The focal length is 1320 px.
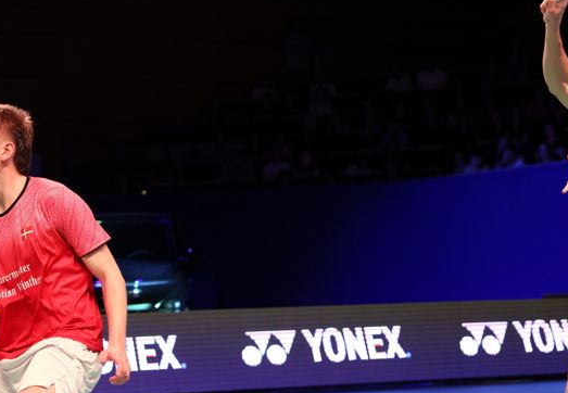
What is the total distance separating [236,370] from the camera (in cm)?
1120

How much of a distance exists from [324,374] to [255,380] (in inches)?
24.4

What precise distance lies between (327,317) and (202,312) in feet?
3.85

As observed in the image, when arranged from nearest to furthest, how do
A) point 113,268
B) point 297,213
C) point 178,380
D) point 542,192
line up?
point 113,268, point 178,380, point 542,192, point 297,213

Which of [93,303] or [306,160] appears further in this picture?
[306,160]

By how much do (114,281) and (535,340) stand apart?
833 cm

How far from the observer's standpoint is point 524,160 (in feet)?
58.7

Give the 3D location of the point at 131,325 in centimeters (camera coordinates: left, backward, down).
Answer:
(124, -1081, 105)

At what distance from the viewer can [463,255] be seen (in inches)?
737

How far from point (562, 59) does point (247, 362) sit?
585cm

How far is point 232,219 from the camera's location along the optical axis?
21188 mm

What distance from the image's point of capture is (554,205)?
661 inches

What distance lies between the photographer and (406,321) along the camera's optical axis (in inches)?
466

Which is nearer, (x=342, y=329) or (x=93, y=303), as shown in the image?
(x=93, y=303)

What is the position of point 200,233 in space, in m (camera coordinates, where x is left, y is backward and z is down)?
(1.34, -21.26, 0.60)

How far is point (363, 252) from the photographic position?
20.5 m

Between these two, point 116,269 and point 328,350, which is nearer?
point 116,269

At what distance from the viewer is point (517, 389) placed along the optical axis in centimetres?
1164

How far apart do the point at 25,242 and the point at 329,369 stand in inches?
280

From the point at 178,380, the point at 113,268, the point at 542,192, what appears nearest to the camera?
the point at 113,268

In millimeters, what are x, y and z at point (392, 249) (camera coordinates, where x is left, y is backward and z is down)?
(-1640, -19948, 795)

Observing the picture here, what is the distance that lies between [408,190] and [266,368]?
8400 millimetres

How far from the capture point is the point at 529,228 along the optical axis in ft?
56.9
